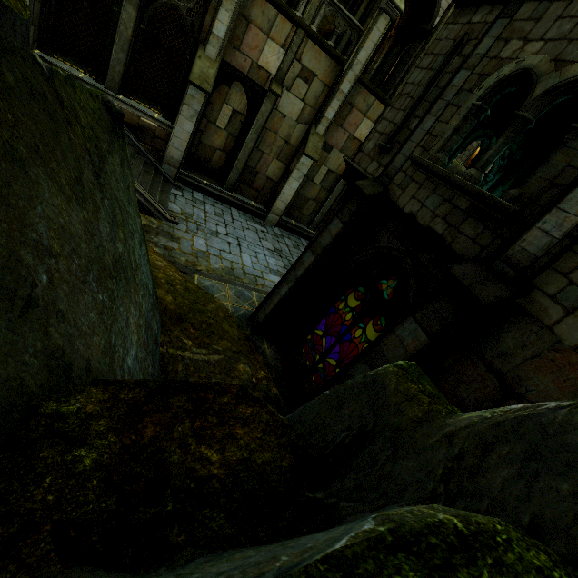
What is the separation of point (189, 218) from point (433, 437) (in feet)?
42.6

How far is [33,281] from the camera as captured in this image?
1495 millimetres

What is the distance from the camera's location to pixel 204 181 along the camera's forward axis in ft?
51.0

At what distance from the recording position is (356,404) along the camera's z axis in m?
2.03

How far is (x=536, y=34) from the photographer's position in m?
4.75

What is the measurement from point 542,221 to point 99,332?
523 centimetres

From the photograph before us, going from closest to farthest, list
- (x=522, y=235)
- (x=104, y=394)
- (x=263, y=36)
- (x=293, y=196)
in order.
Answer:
(x=104, y=394), (x=522, y=235), (x=263, y=36), (x=293, y=196)

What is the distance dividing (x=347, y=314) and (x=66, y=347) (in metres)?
11.2

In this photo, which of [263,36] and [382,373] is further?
[263,36]

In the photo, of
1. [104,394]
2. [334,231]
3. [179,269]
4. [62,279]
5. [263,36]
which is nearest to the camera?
[104,394]

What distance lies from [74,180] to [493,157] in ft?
19.5

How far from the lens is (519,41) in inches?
196

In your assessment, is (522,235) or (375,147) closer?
(522,235)

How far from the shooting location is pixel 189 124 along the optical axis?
13.3 meters

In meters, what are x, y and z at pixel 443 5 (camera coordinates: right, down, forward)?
(7.38, -13.55, 13.88)

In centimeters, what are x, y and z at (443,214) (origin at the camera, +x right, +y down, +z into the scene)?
(282, -136, 530)

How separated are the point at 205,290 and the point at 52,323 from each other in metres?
7.66

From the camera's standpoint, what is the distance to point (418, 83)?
22.9 feet

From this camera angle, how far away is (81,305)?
194 centimetres

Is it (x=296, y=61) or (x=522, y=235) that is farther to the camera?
(x=296, y=61)

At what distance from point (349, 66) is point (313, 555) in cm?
1759

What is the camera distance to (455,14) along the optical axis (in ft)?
21.6

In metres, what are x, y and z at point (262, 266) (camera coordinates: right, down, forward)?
(-1.19, -1.00, 12.98)
